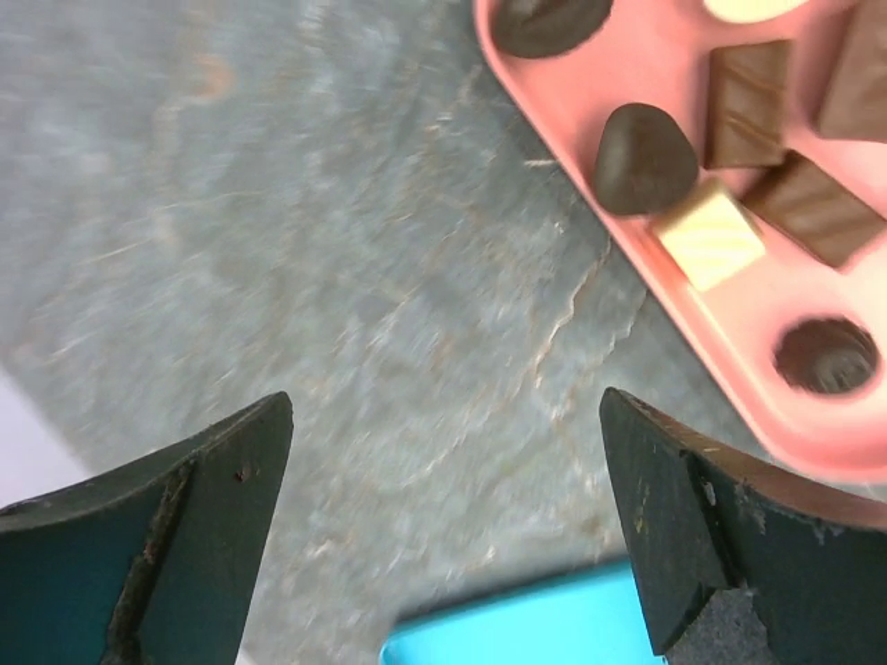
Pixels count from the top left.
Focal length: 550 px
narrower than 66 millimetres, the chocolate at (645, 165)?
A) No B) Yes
B
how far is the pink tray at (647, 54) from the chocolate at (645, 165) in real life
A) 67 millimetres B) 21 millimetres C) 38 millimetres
C
